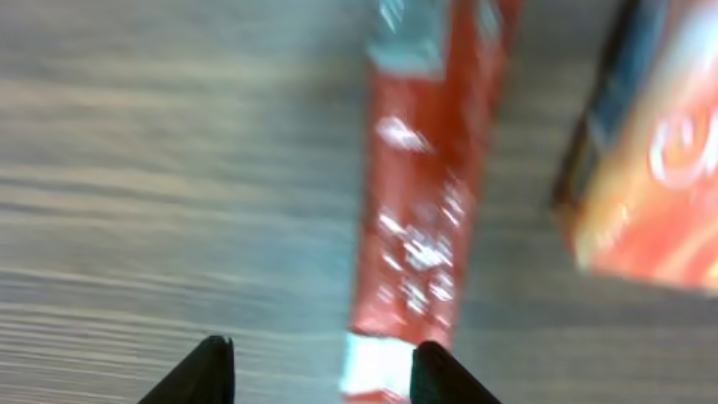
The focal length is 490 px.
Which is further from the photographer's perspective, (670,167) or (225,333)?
(225,333)

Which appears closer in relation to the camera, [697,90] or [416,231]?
[697,90]

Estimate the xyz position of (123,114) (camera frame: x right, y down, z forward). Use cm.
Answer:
(-6.4, -2.4, 13.0)

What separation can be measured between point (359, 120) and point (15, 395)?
0.187 metres

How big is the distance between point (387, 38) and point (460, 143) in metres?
0.031

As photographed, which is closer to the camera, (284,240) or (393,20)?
(393,20)

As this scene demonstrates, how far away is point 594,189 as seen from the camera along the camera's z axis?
0.110m

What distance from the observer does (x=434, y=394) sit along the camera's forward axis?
0.078 m

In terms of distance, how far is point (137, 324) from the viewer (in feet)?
0.554

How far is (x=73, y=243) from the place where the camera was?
0.503ft

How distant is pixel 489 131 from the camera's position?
12.4cm

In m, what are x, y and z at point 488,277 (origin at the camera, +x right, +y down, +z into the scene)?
(0.037, 0.022, 0.146)

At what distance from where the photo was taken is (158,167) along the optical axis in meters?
0.137

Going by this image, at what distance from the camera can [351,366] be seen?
0.545 feet

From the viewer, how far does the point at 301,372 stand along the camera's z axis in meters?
0.173

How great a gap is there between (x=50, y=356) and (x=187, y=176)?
0.105 m

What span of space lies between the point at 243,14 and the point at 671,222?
0.104 meters

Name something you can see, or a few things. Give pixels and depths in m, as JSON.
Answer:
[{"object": "orange carton", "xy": [695, 140], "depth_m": 0.096}]
